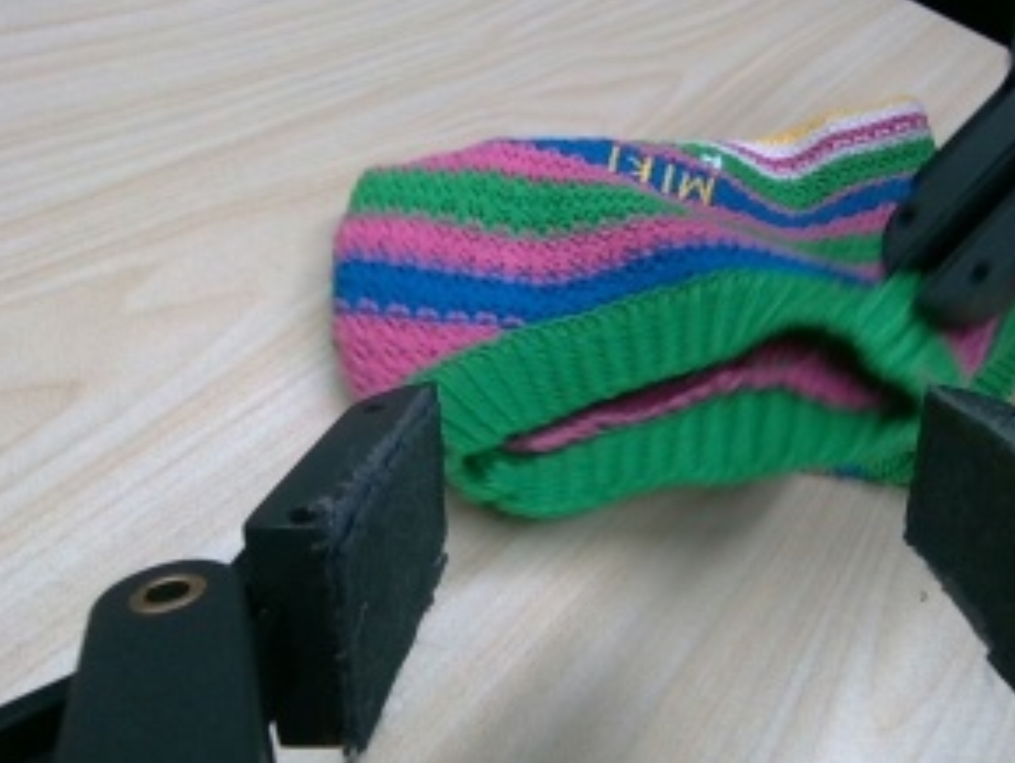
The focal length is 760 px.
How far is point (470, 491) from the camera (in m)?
0.155
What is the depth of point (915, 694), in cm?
15.6
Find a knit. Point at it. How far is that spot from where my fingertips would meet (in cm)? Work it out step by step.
Where the fingertips would meet: pixel (677, 439), depth ≈ 11.4 cm
Knit: pixel (642, 302), depth ≈ 15.9 cm
Forward = object depth - fingertip depth = 15.9 - 11.4 = 4.5 cm
Right of the fingertips ≈ -0.3 cm
Down from the fingertips ≈ -2.6 cm
Total distance = √(forward² + right² + down²) = √(4.5² + (-0.3)² + (-2.6)²) = 5.2 cm
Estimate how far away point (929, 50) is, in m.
0.384
